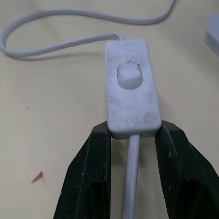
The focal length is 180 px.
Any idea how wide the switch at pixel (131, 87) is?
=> roughly 0.024 metres
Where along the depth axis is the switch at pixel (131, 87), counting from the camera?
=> 0.088 metres, roughly.
